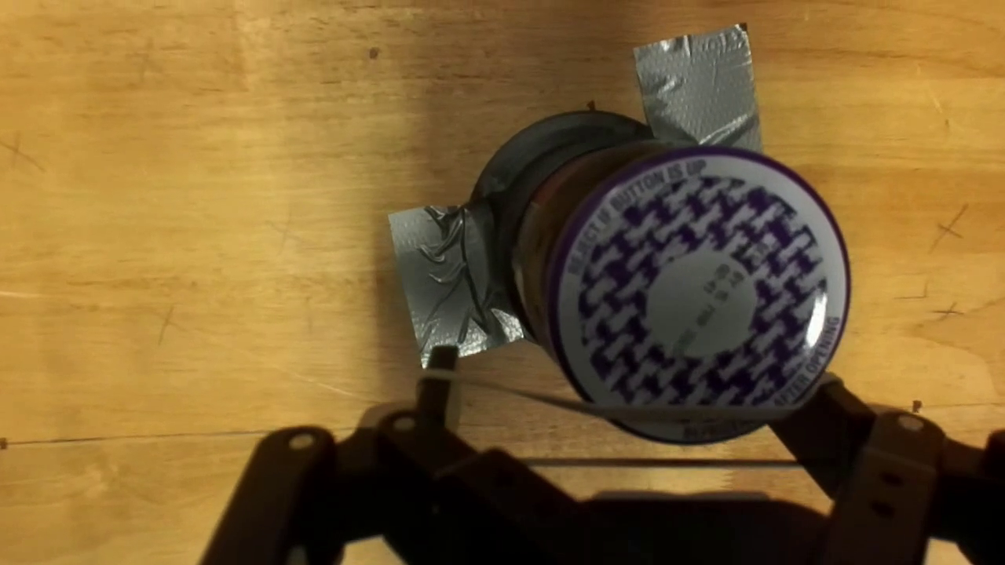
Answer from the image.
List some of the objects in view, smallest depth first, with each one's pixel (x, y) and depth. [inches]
- glass jar with purple lid: [652, 272], 4.6 in
- black round holder: [508, 183], 9.3 in
- silver duct tape: [701, 86], 9.5 in
- silver duct tape: [454, 297], 9.9 in

